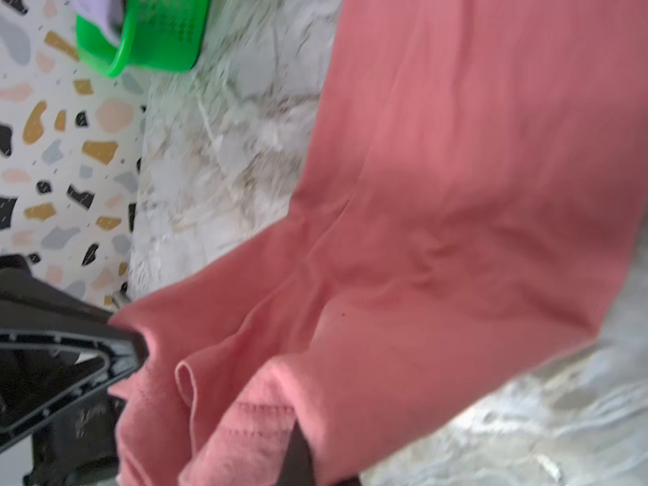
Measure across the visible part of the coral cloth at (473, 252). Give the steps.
Real size ≈ 20.8 cm
Endpoints: (310, 148), (597, 331)
Size in the image = √((597 − 310)² + (331 − 148)²) = 340 px
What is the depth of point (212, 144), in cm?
41.8
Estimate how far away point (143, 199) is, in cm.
57.5
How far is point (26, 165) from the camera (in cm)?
54.3
